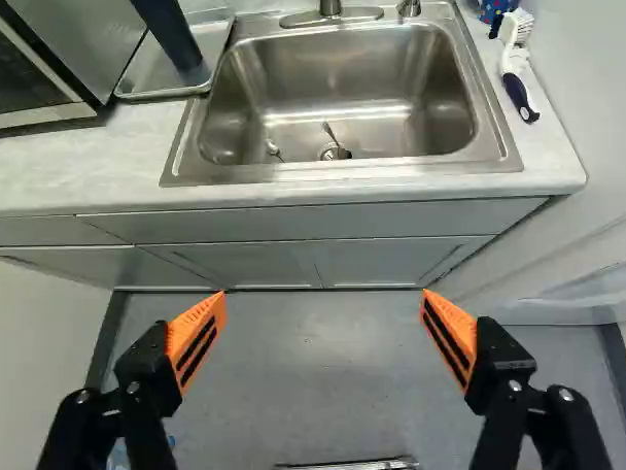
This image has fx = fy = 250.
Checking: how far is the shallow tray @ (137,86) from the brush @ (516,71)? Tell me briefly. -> About 80.5 cm apart.
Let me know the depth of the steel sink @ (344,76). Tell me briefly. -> About 69.3 cm.
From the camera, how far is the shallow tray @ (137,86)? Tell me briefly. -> Close to 57.1 cm.
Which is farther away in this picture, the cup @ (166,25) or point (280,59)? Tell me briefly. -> The farther one is point (280,59).
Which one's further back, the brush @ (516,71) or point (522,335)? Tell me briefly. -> Point (522,335), by depth.
